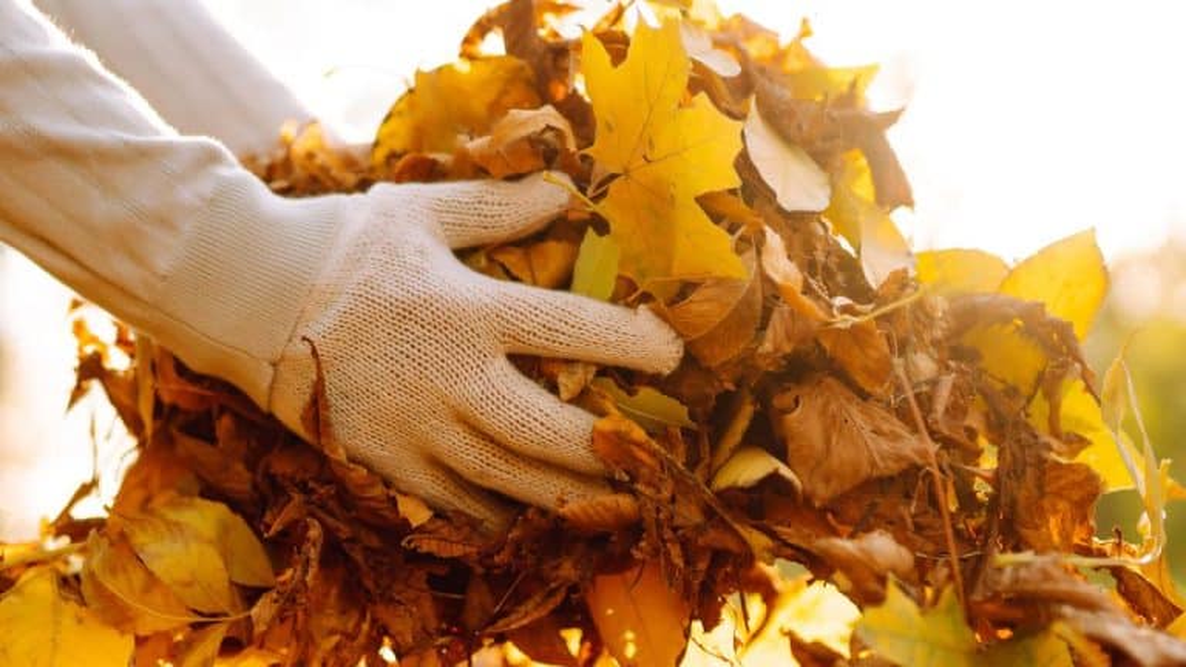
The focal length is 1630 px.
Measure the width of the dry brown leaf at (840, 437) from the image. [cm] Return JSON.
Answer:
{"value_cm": 6.2}
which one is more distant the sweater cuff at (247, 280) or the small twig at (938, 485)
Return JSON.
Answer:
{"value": "sweater cuff"}
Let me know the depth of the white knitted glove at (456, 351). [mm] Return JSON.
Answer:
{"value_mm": 690}
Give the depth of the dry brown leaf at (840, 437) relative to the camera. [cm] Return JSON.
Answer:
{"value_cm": 64.0}
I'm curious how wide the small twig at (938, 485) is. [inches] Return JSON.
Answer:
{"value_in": 0.1}
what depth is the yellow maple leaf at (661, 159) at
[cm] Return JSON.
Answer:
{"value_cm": 65.5}
